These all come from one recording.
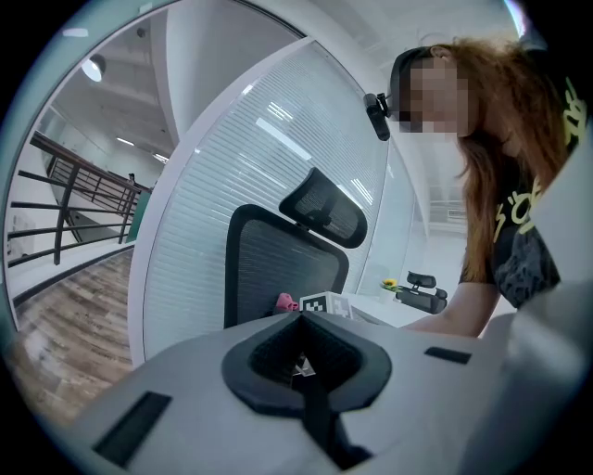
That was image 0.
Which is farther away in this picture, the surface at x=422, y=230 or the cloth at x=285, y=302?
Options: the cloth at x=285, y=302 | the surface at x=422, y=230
the surface at x=422, y=230

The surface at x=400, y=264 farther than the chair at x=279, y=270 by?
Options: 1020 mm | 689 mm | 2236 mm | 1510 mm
1020 mm

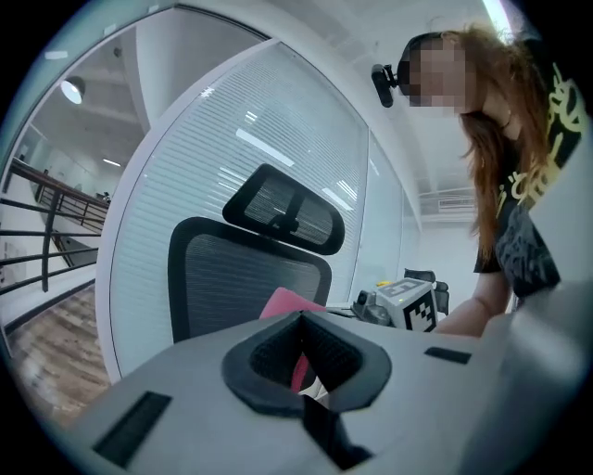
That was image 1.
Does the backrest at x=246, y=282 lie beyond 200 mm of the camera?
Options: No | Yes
Yes

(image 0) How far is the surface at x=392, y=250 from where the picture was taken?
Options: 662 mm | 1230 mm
1230 mm

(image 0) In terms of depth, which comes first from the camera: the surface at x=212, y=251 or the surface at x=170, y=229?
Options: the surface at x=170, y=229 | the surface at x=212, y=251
the surface at x=170, y=229

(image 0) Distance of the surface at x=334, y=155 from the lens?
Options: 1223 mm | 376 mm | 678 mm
678 mm

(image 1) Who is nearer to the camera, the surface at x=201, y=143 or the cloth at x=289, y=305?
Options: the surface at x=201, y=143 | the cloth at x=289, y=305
the cloth at x=289, y=305

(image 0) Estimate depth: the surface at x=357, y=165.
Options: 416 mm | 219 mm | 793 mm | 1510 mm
793 mm

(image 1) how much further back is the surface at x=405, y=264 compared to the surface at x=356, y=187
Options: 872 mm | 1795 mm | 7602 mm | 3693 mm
872 mm

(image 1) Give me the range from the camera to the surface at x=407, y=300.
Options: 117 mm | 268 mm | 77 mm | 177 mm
117 mm

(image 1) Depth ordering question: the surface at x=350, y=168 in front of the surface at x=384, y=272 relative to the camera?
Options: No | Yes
Yes

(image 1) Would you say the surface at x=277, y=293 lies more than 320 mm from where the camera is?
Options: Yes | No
No

